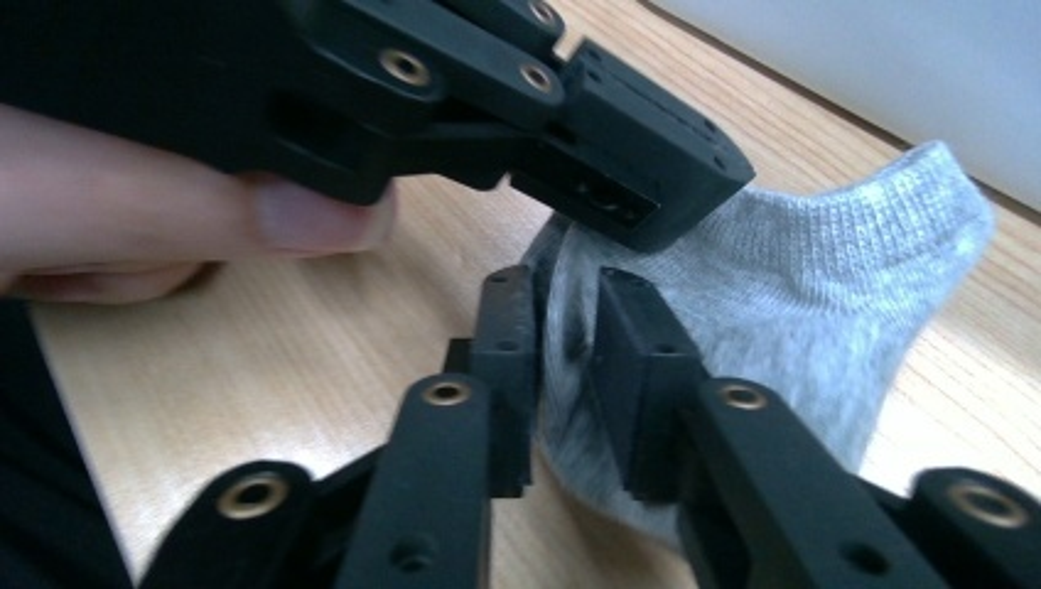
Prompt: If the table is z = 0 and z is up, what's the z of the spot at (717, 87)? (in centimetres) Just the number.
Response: 0.0

